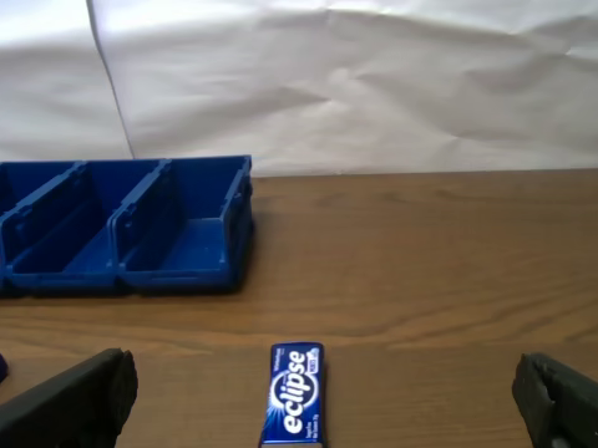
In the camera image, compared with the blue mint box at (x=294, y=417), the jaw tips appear higher.
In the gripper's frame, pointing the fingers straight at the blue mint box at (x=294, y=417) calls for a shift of 23 mm to the left and 144 mm down.
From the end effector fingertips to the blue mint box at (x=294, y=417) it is 171 mm.
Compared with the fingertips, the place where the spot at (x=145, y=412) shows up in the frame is lower.
